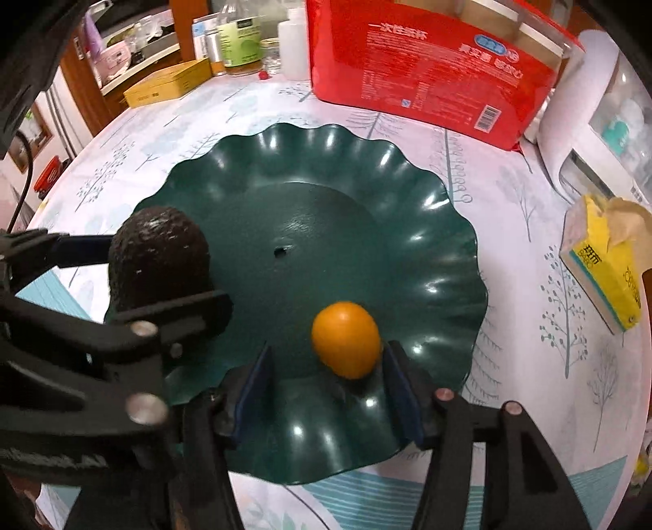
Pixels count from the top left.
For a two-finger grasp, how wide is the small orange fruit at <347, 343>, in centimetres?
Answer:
3.1 centimetres
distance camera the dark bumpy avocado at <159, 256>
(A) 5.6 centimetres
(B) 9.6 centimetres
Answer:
(B) 9.6 centimetres
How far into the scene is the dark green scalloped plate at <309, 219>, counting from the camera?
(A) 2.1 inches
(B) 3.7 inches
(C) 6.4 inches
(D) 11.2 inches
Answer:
(C) 6.4 inches
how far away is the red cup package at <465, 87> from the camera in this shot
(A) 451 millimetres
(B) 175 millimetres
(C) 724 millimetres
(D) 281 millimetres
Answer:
(B) 175 millimetres
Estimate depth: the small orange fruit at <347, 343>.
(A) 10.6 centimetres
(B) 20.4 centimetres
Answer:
(A) 10.6 centimetres
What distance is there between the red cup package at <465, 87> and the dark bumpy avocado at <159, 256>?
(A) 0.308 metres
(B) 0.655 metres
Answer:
(A) 0.308 metres
